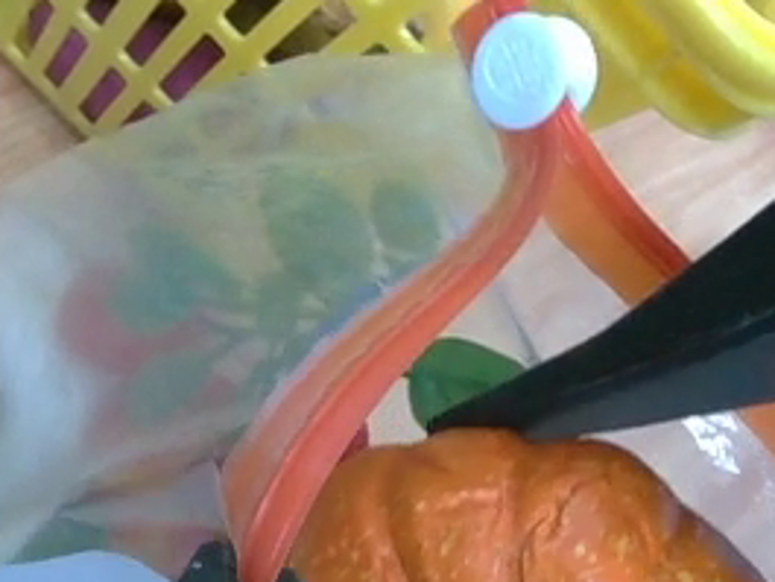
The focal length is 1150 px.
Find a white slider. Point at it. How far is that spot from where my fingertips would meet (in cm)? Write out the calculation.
Where the fingertips would meet: at (249, 579), depth ≈ 14.9 cm
White slider: at (530, 68), depth ≈ 16.0 cm
Ahead = object depth - fingertip depth = 16.0 - 14.9 = 1.1 cm
Right of the fingertips ≈ 3.9 cm
Down from the fingertips ≈ -7.0 cm
Straight-line distance = sqrt(ahead^2 + right^2 + down^2) = sqrt(1.1^2 + 3.9^2 + (-7.0)^2) = 8.1 cm
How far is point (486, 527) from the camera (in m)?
0.157
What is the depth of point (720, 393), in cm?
16.9
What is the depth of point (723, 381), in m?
0.162
